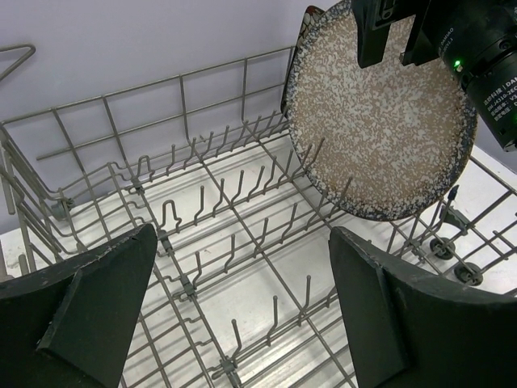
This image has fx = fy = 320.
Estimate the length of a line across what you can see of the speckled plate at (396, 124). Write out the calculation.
True size ≈ 26.8 cm
Edges: (310, 31), (434, 201)
Size in pixels = √((434 - 310)² + (201 - 31)²) = 210 px
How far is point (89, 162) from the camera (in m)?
0.468
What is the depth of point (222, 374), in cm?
36.6
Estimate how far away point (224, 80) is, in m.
0.498
